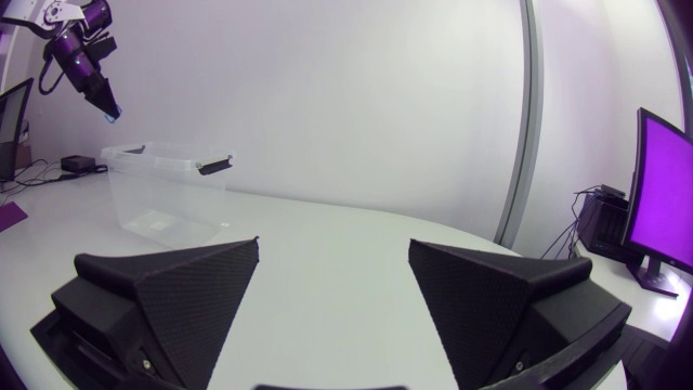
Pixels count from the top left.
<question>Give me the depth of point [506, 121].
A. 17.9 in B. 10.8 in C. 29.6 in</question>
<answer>C</answer>
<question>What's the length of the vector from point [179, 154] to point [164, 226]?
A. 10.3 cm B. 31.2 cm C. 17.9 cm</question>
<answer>C</answer>
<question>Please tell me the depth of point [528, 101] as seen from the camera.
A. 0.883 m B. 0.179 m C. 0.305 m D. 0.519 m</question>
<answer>D</answer>
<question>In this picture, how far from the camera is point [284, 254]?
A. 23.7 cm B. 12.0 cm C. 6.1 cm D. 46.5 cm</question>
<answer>D</answer>
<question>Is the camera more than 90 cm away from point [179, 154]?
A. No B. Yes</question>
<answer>A</answer>
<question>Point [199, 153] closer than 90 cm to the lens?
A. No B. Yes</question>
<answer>B</answer>
